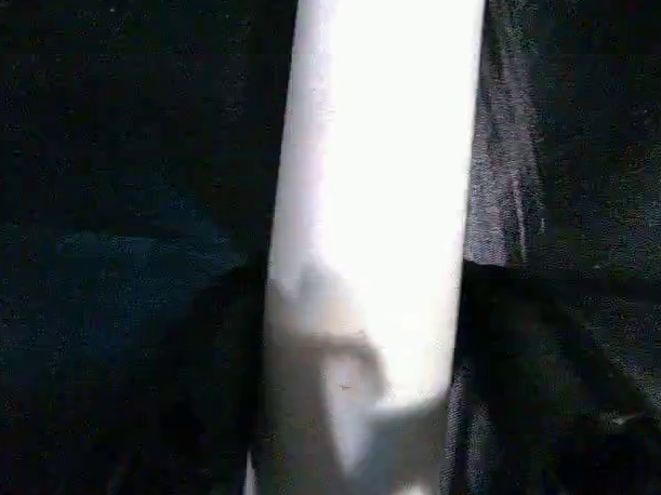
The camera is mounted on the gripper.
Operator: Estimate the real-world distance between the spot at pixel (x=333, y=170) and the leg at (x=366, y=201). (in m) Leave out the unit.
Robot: 0.009
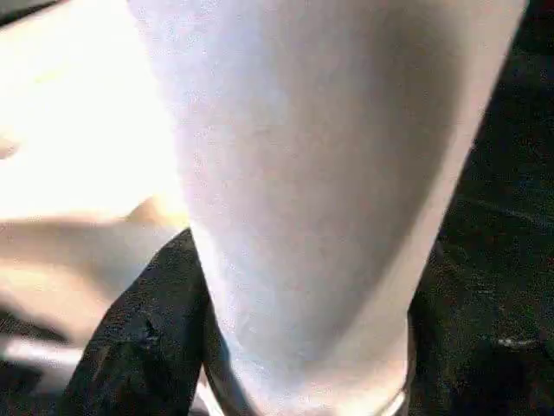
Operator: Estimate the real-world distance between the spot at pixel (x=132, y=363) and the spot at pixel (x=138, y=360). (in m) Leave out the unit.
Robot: 0.001
